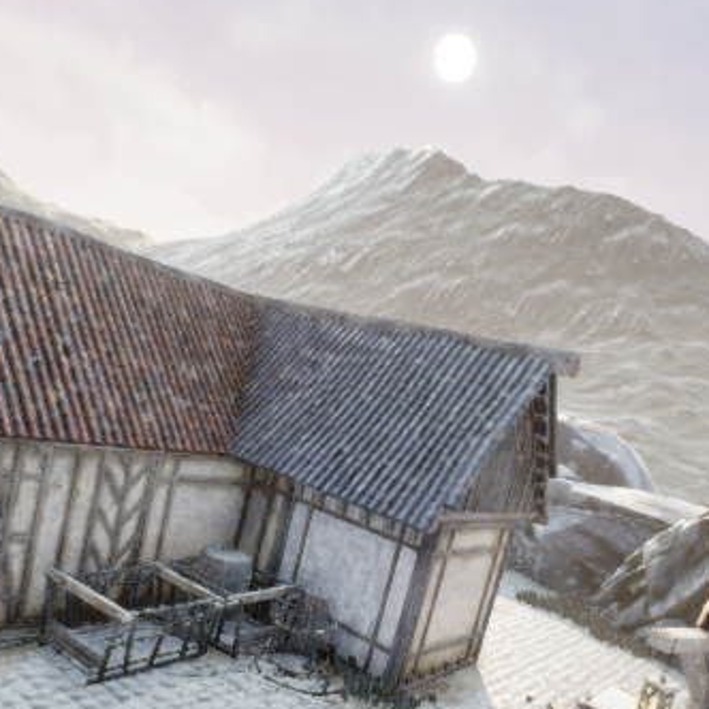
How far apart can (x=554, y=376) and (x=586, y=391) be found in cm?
6393

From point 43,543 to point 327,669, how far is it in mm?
4895

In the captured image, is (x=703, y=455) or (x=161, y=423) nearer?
(x=161, y=423)

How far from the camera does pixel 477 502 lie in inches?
448

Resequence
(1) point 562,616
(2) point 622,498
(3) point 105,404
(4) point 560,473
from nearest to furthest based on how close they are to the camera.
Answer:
(3) point 105,404
(1) point 562,616
(2) point 622,498
(4) point 560,473

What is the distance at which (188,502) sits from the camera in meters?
11.8

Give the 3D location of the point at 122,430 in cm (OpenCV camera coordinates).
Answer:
(-357, 125, 1067)

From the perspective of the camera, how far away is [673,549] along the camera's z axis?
1730 cm

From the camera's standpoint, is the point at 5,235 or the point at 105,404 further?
the point at 5,235

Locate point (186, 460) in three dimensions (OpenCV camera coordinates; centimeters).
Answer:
(-286, 188, 1168)

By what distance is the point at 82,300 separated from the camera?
11856mm

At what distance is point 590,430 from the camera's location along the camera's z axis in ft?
109

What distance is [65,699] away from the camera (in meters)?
8.13

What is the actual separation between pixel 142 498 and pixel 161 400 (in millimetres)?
1709

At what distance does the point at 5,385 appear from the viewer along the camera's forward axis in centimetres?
961

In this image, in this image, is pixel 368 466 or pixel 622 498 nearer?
pixel 368 466

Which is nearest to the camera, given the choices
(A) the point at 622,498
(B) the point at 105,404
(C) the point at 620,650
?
(B) the point at 105,404

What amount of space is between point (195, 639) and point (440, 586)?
4079 millimetres

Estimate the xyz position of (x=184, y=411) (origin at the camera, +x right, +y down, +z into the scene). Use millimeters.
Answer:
(-2926, 1067, 11967)

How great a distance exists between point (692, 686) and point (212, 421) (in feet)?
28.4

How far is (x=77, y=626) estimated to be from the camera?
1007 centimetres

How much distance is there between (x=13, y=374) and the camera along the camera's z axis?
9.86 metres

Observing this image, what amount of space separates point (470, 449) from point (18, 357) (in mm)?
6778
